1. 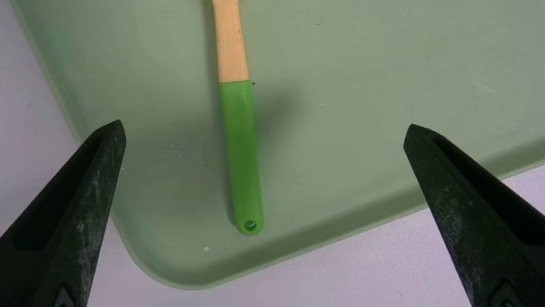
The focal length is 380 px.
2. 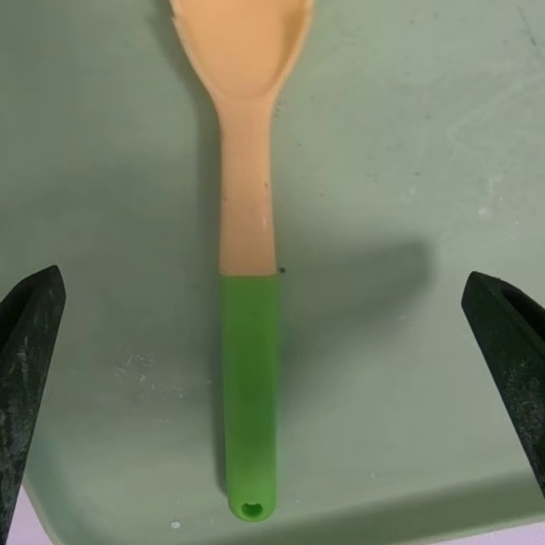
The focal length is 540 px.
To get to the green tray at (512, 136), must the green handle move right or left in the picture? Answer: right
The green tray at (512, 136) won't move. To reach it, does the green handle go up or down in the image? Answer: up
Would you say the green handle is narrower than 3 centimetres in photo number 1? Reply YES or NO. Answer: YES
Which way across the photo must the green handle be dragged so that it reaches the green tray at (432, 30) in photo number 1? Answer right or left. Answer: right
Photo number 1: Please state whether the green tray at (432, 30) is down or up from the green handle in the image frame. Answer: up
